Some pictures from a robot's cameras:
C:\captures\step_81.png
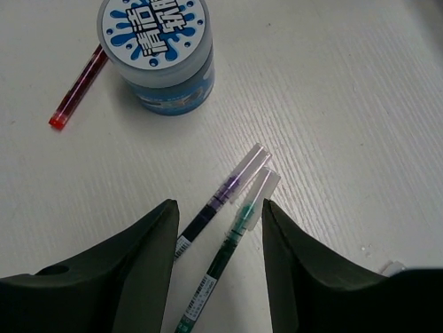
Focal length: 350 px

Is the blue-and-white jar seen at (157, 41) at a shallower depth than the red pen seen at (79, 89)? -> Yes.
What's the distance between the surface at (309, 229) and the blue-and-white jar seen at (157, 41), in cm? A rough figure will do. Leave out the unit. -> 16
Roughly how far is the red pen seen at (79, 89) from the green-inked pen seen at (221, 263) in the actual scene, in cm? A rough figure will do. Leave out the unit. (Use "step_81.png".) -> 16
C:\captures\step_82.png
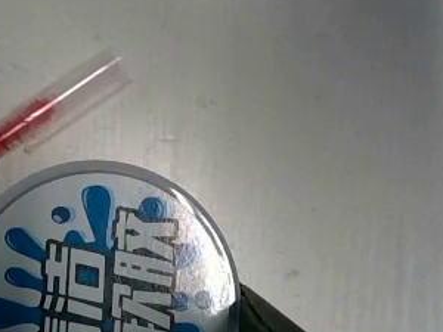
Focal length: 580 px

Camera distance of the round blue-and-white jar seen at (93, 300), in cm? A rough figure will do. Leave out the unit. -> 12
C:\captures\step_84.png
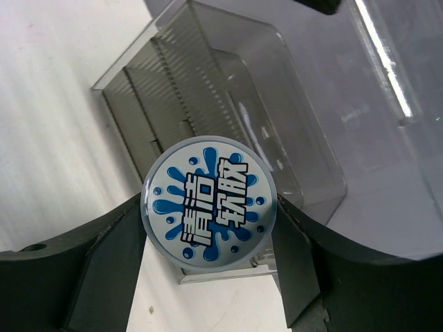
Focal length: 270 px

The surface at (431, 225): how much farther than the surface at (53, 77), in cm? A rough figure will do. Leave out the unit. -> 5
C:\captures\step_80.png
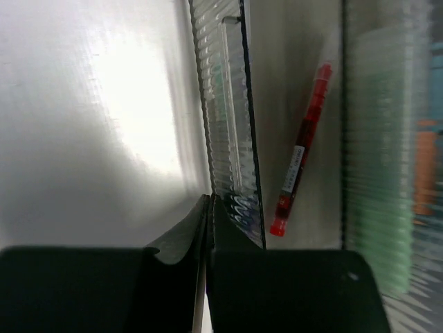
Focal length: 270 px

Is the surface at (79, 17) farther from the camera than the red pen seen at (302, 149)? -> No.
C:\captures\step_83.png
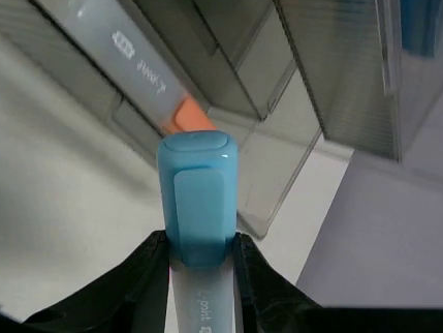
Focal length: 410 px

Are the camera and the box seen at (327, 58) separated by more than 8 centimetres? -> Yes.
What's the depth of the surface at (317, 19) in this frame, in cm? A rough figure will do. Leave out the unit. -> 18
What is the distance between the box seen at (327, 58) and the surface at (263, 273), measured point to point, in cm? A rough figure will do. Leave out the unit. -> 13
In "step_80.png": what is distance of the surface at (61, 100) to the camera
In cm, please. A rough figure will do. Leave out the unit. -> 13
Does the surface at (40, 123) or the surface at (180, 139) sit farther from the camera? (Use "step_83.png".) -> surface at (40, 123)
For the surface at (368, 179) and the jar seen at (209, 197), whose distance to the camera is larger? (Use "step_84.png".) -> surface at (368, 179)
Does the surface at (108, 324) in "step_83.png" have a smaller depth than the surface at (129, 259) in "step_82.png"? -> Yes.
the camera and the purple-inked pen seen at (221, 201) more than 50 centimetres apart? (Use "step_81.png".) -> No.
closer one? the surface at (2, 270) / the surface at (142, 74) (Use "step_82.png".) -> surface at (2, 270)
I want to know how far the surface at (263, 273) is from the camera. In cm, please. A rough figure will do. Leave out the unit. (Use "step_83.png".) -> 10
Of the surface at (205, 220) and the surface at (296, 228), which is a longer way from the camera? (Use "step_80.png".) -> surface at (296, 228)
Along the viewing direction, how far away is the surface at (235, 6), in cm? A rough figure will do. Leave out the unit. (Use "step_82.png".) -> 23
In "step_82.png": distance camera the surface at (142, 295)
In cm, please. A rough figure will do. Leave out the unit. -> 12
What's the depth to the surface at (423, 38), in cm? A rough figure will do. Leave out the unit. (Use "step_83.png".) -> 21
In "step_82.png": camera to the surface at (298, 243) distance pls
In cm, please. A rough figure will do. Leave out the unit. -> 22
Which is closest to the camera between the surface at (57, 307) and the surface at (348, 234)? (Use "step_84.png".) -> surface at (57, 307)
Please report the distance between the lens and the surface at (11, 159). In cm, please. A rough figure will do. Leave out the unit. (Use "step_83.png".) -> 22
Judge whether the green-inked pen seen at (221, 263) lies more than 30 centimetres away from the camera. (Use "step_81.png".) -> No.
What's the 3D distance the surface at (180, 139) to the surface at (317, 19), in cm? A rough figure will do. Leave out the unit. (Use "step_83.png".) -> 10
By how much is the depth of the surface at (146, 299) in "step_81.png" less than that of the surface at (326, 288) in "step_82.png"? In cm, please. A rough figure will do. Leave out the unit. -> 12
